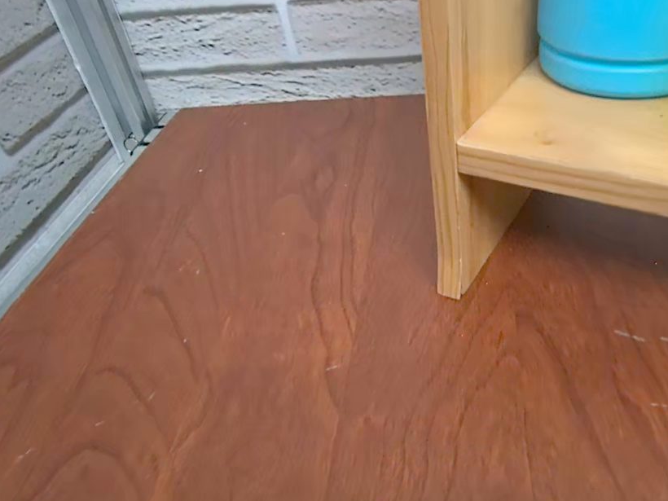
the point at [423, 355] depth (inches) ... 9
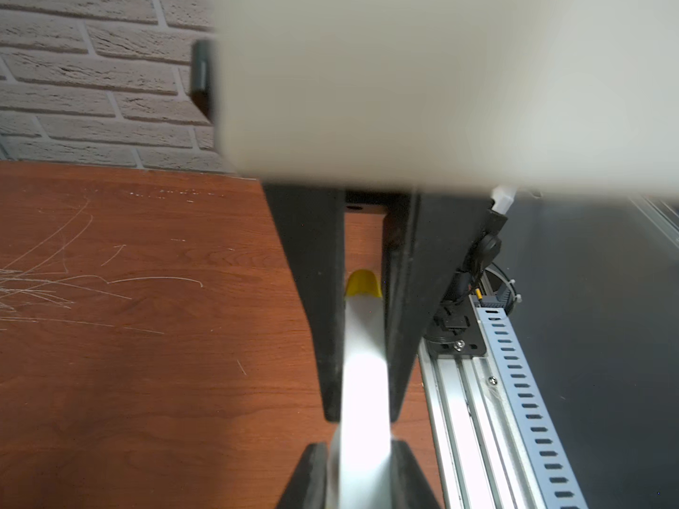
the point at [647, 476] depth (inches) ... 11
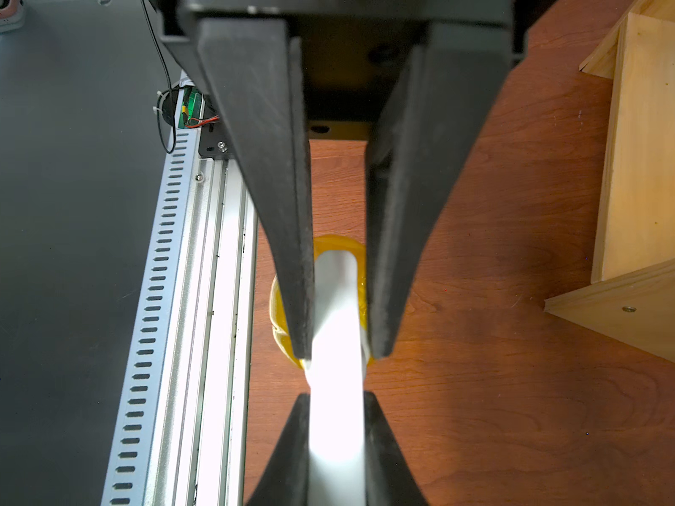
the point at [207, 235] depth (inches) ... 14
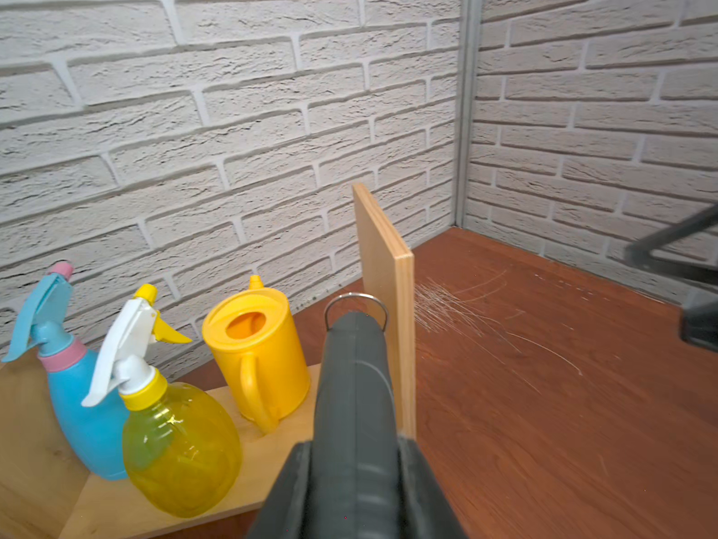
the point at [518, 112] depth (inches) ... 26
